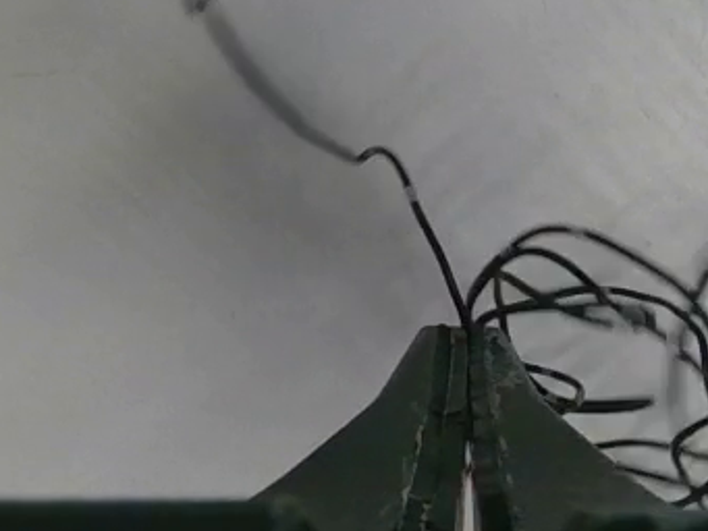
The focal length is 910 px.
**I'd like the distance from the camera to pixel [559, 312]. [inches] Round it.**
7

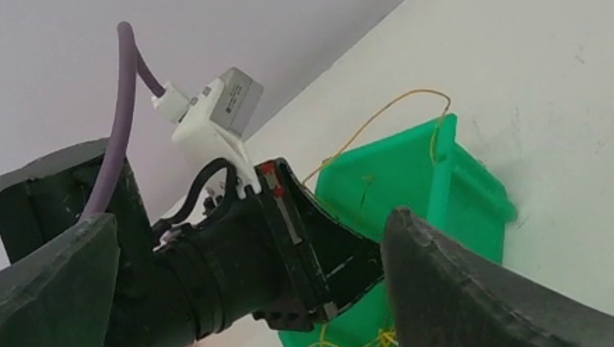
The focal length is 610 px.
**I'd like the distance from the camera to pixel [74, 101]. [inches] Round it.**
30

